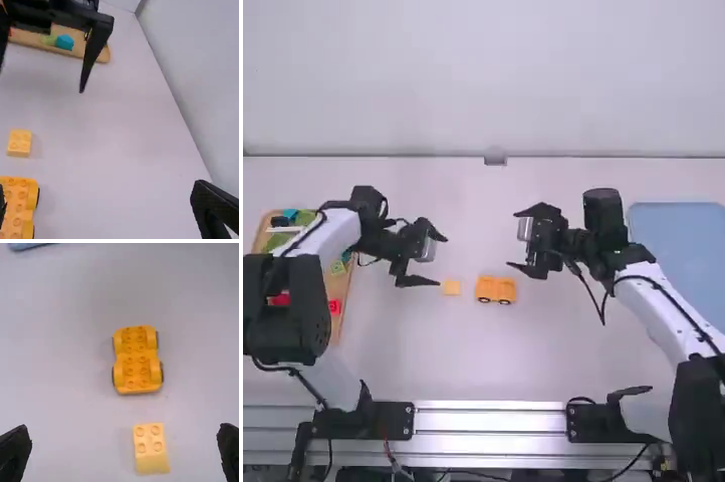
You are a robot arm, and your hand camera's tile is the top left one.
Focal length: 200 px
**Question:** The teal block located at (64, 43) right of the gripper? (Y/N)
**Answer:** N.

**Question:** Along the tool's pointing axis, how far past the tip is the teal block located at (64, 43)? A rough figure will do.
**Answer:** ~17 in.

